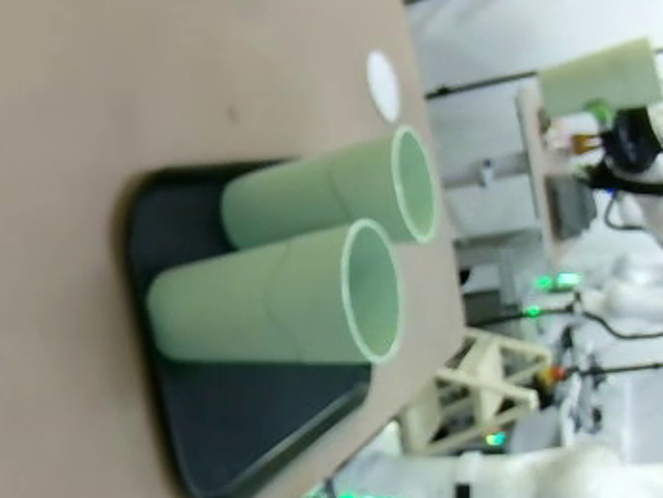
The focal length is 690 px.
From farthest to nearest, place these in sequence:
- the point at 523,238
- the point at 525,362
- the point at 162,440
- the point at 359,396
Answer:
the point at 523,238 → the point at 525,362 → the point at 359,396 → the point at 162,440

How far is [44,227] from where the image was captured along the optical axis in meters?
0.396

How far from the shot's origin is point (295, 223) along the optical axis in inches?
20.52

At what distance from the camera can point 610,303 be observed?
2201 mm

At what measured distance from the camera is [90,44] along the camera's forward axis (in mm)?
450

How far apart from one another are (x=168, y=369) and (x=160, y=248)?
0.288 feet

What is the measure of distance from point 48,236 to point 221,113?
228 mm

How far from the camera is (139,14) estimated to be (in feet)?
1.649

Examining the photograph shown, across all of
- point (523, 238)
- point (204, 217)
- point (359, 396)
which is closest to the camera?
point (204, 217)

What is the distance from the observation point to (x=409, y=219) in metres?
0.488

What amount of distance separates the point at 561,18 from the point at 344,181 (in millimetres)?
2567

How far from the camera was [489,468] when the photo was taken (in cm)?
95.4

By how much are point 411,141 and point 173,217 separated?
189 mm

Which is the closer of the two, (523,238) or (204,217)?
(204,217)

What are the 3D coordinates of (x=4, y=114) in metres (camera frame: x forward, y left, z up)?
(0.378, 0.193, 0.083)

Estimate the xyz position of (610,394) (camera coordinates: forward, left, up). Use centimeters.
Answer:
(260.6, -113.3, -56.6)

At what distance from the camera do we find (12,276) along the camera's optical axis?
36.9 cm

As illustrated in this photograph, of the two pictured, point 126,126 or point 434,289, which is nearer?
point 126,126

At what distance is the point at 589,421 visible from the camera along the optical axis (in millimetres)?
2623

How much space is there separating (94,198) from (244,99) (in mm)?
223

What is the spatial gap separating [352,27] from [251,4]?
0.828 ft

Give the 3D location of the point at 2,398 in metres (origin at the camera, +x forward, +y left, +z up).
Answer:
(0.349, 0.181, -0.082)

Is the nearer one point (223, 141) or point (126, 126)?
point (126, 126)
